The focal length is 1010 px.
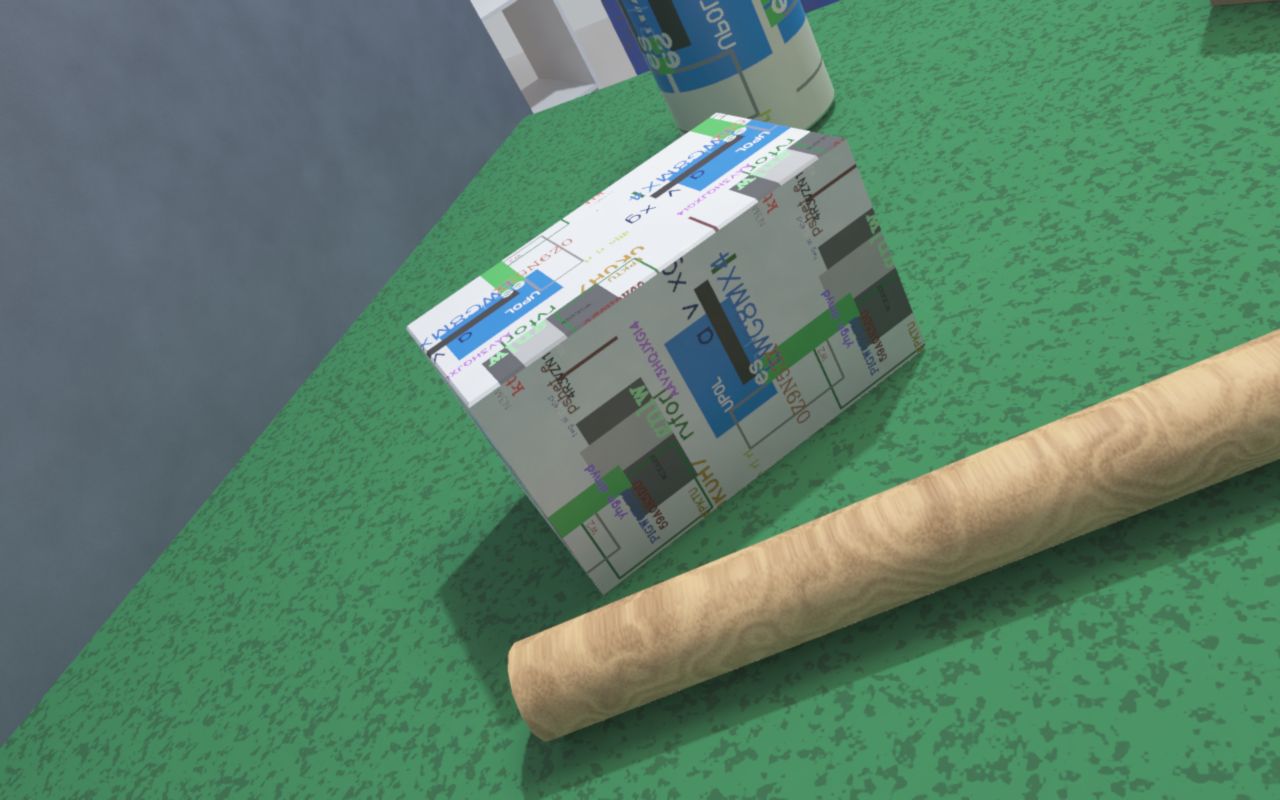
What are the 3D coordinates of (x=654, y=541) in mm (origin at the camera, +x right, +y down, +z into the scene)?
(4, 40, 282)

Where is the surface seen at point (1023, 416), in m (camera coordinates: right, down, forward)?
(0.100, 0.004, 0.261)

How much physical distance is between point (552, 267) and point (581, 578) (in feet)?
0.30

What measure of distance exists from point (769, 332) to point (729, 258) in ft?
0.08

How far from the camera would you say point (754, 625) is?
22.3 cm

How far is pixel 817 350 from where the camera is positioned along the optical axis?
28.3 centimetres

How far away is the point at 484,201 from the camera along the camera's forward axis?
0.60 m

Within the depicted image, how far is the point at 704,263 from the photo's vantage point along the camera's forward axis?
25.8 cm

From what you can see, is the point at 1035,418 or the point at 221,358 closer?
the point at 1035,418

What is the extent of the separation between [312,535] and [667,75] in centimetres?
24.9

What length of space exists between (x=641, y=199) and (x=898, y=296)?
0.08 meters

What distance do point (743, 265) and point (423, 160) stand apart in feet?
1.31

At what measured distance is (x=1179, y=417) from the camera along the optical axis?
20.6 centimetres

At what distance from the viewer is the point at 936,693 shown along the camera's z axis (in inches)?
8.29

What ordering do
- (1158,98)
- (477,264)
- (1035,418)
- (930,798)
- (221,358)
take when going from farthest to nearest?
(477,264) → (221,358) → (1158,98) → (1035,418) → (930,798)

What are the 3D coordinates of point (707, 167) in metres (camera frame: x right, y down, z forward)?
(0.019, -0.067, 0.290)

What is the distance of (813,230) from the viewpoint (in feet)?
0.88

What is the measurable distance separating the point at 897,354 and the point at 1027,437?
80mm

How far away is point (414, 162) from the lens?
1.988 ft

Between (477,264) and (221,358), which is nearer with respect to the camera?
(221,358)

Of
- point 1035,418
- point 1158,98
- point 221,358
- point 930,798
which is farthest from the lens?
point 221,358

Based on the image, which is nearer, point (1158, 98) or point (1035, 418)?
point (1035, 418)

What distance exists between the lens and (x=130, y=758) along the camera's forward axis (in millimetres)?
327
